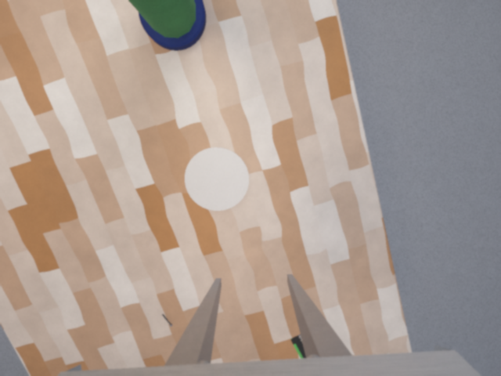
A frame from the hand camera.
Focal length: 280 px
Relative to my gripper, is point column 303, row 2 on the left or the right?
right
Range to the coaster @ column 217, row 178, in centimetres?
44.0
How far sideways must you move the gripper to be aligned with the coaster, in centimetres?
5.2 left
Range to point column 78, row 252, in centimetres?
46.0
